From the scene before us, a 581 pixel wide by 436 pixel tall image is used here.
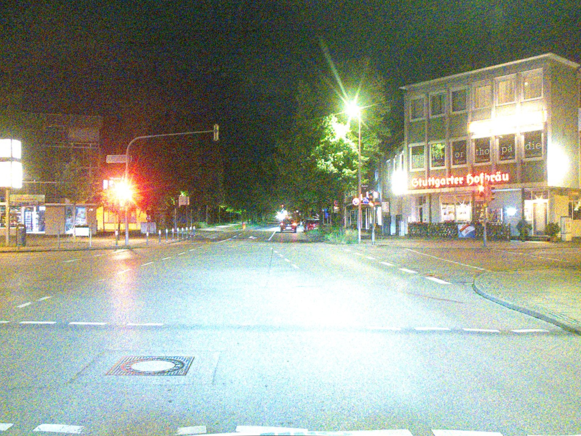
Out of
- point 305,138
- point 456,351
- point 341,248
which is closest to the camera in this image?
point 456,351

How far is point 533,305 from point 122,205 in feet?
111

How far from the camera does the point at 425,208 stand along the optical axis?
44.6m

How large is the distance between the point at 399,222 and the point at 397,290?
3691cm

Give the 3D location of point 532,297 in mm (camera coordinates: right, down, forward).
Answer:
(4569, 1419, 11186)

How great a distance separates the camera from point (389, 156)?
163 feet

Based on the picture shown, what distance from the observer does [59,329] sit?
26.1ft

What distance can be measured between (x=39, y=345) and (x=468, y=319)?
6.30 m

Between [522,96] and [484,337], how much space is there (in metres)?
30.5

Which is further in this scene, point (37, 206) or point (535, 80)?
point (37, 206)

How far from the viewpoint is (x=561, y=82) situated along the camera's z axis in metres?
34.7

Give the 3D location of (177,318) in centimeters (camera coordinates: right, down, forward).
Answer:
(-172, 146, 889)

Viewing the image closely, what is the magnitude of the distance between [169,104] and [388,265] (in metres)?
45.0

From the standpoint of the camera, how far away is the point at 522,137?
34.9m

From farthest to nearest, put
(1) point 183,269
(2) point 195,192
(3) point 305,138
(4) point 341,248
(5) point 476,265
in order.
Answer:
(2) point 195,192 > (3) point 305,138 > (4) point 341,248 > (5) point 476,265 > (1) point 183,269

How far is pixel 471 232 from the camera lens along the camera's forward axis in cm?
3720

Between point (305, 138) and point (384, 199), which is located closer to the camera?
point (305, 138)

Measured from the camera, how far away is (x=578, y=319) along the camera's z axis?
349 inches

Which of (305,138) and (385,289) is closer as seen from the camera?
(385,289)

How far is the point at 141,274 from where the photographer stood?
15.5m

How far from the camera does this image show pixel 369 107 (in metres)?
39.4

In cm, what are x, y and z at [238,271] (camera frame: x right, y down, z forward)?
(-151, 147, 1683)

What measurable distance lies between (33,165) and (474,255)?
3969cm
